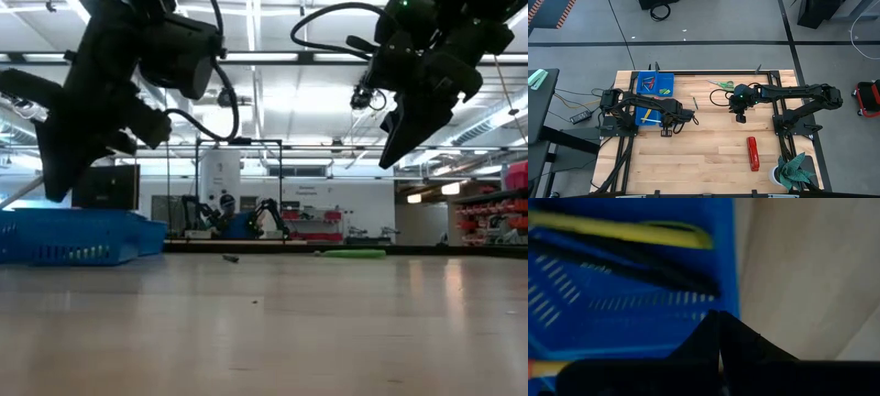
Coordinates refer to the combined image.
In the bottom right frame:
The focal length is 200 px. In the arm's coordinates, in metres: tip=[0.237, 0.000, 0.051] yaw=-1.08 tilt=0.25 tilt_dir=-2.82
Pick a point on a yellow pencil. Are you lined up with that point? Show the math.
Yellow pencil: at (611, 230)
Spot straight below the gripper: (719, 264)
Gap right in the image ≈ -0.071 m
Gap up in the image ≈ 0.036 m
Image right, in the arm's axes = (cos(yaw), sin(yaw)) = (cos(-1.08), sin(-1.08)) = (0.471, -0.882)
Image up, in the arm's axes = (-sin(yaw), cos(yaw)) = (0.882, 0.471)
Move = gap right × image right + gap up × image up = -0.071 × (0.471, -0.882) + 0.036 × (0.882, 0.471) = (-0.002, 0.080) m
Target = tip + move = (0.237, 0.000) + (-0.002, 0.080) = (0.235, 0.080) m
Distance to move = √((-0.002)² + 0.080²) = 0.080 m
Lined up (within 0.02 m)? 0.080 ≥ 0.02, so no
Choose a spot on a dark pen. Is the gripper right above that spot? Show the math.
Dark pen: at (636, 273)
Spot straight below the gripper: (719, 264)
Gap right in the image ≈ -0.064 m
Gap up in the image ≈ 0.000 m
Image right, in the arm's axes = (cos(yaw), sin(yaw)) = (cos(-1.08), sin(-1.08)) = (0.471, -0.882)
Image up, in the arm's axes = (-sin(yaw), cos(yaw)) = (0.882, 0.471)
Move = gap right × image right + gap up × image up = -0.064 × (0.471, -0.882) + 0.000 × (0.882, 0.471) = (-0.030, 0.056) m
Target = tip + move = (0.237, 0.000) + (-0.030, 0.056) = (0.207, 0.056) m
Distance to move = √((-0.030)² + 0.056²) = 0.064 m
Lined up (within 0.02 m)? 0.064 ≥ 0.02, so no
